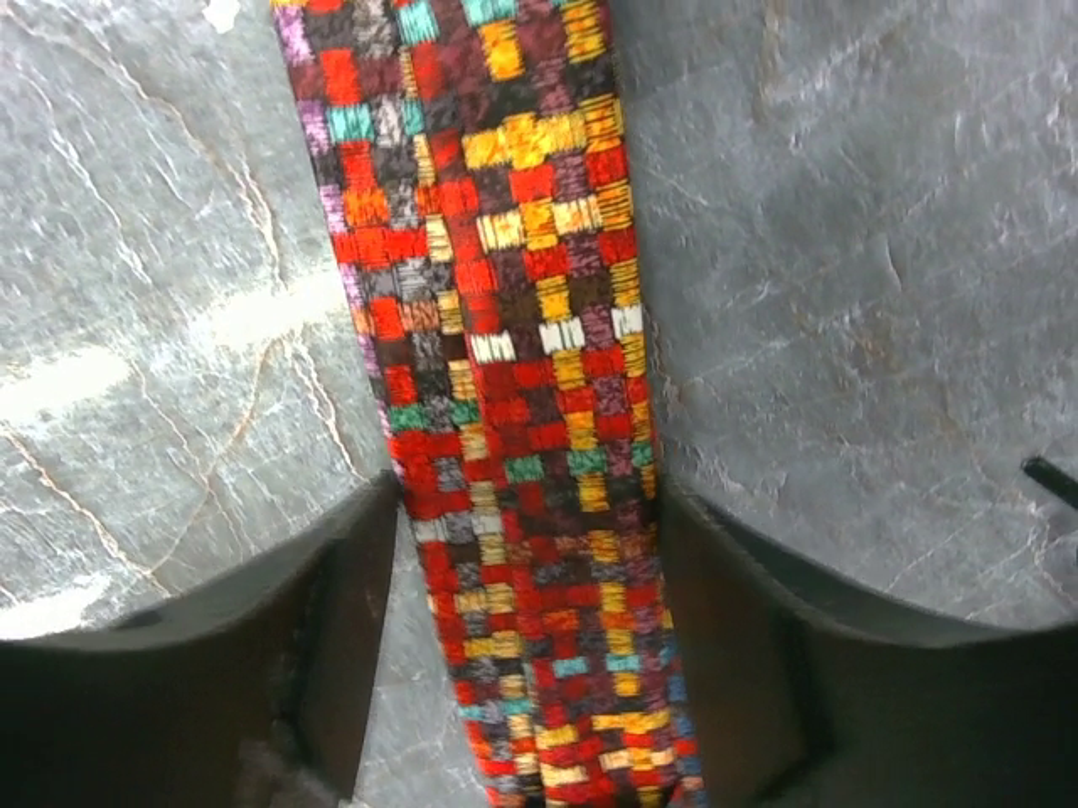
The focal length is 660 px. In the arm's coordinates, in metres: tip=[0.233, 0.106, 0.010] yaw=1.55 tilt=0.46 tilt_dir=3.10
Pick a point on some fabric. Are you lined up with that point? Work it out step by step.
Fabric: pixel (462, 118)
Where the gripper would land: (527, 497)
Gap right in the picture ≈ -0.010 m
Gap up in the picture ≈ 0.079 m
Picture right, in the arm's axes = (cos(yaw), sin(yaw)) = (cos(1.55), sin(1.55)) = (0.021, 1.000)
Picture up, in the arm's axes = (-sin(yaw), cos(yaw)) = (-1.000, 0.021)
Move = gap right × picture right + gap up × picture up = -0.010 × (0.021, 1.000) + 0.079 × (-1.000, 0.021) = (-0.079, -0.008) m
New position = tip + move = (0.233, 0.106) + (-0.079, -0.008) = (0.154, 0.098) m
Length of the move = √((-0.079)² + (-0.008)²) = 0.079 m
Lined up (within 0.02 m)? 0.079 ≥ 0.02, so no
